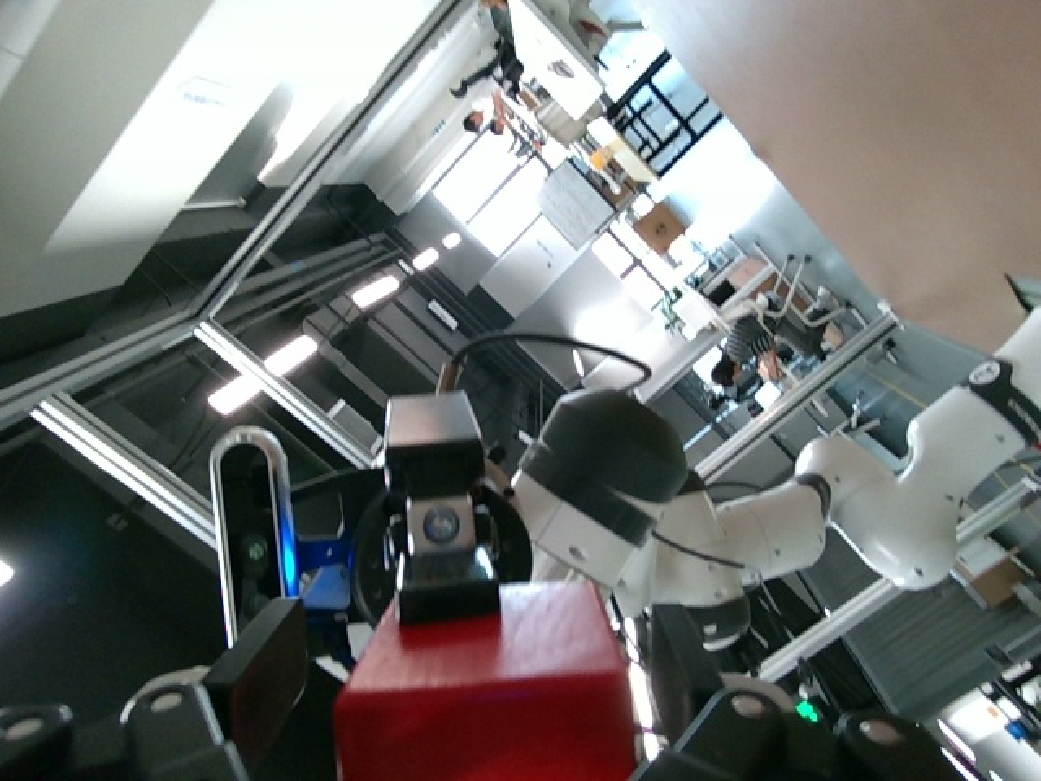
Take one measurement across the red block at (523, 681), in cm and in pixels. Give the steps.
True size ~ 5.3 cm
Edge pixels: (348, 681), (627, 681)
Apparent size = 627 - 348 = 279 px
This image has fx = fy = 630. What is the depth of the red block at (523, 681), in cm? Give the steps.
Distance = focal length * true size / apparent size = 630 * 5.3 / 279 = 12.0 cm
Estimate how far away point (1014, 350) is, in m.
0.801
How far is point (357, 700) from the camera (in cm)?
11.7
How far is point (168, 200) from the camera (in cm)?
294.5
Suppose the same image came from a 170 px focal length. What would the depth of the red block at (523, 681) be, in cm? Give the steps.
Distance = focal length * true size / apparent size = 170 * 5.3 / 279 = 3.2 cm
